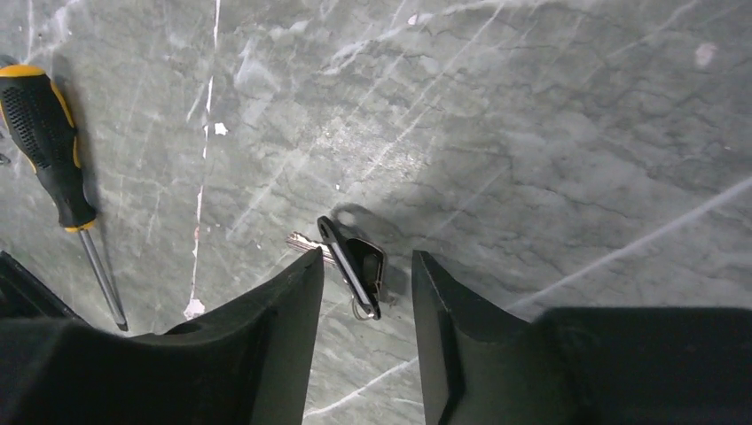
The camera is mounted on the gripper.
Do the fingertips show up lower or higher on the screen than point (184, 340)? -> higher
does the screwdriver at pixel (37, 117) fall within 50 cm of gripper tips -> yes
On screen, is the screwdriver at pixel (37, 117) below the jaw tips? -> no
